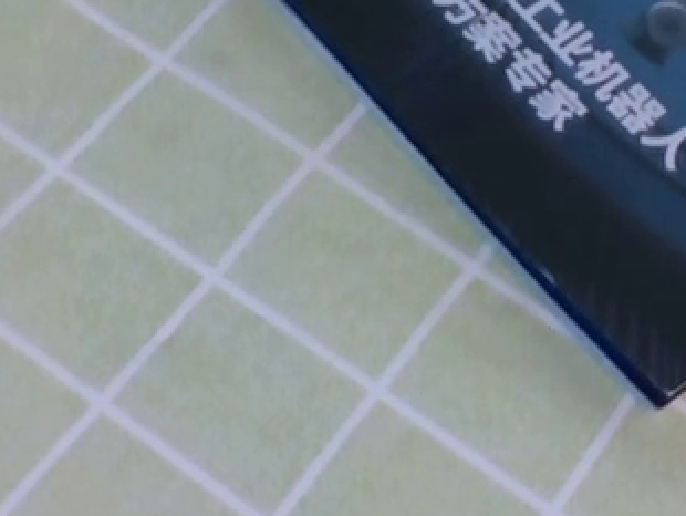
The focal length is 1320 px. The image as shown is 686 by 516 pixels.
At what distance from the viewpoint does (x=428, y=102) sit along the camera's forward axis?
0.337 metres

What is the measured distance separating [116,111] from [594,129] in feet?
0.395

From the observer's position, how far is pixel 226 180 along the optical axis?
329 mm

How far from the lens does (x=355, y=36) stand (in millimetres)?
345

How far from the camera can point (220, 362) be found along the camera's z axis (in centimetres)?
30.9

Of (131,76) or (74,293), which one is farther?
(131,76)

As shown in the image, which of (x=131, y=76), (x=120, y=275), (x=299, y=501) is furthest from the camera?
(x=131, y=76)

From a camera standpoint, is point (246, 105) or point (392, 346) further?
point (246, 105)

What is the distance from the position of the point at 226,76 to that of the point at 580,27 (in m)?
0.093

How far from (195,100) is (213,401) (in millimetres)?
80

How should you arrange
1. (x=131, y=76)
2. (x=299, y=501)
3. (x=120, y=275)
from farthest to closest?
(x=131, y=76), (x=120, y=275), (x=299, y=501)

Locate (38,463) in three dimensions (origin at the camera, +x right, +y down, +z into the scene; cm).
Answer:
(-6.7, 4.6, 29.8)

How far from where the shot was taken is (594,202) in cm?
32.6

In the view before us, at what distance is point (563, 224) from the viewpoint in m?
0.323

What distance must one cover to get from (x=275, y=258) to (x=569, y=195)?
74mm

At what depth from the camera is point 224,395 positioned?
0.305 meters

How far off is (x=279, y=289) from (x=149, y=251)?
3.3cm

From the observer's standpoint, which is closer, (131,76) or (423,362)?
(423,362)

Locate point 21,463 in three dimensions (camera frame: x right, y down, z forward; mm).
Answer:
(-71, 46, 298)

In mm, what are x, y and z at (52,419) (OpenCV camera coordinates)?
(-65, 36, 302)

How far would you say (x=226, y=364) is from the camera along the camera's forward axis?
1.012 ft

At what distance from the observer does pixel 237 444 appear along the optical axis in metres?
0.300

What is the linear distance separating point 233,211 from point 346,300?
36 mm
